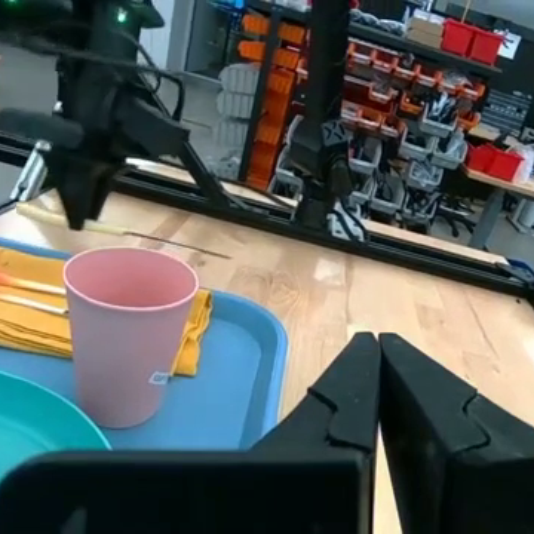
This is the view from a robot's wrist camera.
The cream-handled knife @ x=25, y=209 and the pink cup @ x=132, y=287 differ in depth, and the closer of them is the pink cup.
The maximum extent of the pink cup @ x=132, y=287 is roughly 12.5 cm.
